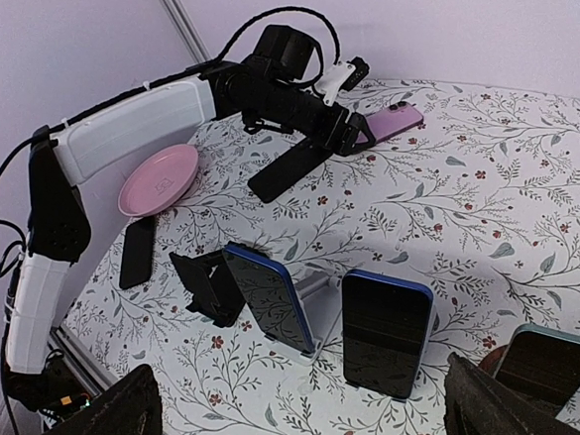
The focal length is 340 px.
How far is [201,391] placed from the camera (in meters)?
0.38

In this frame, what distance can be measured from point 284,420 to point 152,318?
0.26m

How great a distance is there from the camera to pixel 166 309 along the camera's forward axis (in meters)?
0.47

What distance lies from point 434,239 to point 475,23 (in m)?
0.38

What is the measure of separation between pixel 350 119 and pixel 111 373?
1.726 ft

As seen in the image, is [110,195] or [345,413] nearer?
[345,413]

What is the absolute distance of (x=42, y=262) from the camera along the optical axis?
0.975 feet

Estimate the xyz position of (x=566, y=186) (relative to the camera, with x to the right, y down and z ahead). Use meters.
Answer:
(0.380, -0.041, 0.355)

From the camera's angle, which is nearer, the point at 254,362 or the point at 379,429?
the point at 379,429

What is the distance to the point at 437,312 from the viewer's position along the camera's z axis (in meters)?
0.34

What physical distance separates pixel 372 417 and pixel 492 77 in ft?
1.91

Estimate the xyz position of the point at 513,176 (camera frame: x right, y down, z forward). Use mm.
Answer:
(311, -56, 399)

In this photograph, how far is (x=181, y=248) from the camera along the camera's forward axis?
0.54m

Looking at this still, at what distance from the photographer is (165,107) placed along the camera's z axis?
320 millimetres

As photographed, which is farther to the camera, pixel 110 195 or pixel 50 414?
pixel 110 195

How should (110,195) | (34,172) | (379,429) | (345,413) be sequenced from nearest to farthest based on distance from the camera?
(34,172) → (379,429) → (345,413) → (110,195)

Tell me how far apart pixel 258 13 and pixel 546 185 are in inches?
24.87

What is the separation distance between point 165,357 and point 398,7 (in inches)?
26.55

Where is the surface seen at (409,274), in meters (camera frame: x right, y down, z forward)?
(0.142, 0.069, 0.380)

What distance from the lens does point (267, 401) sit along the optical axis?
1.132ft

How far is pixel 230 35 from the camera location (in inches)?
28.00

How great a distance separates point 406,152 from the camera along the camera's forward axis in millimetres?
494

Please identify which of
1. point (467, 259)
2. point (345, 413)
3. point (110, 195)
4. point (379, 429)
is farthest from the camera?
point (110, 195)
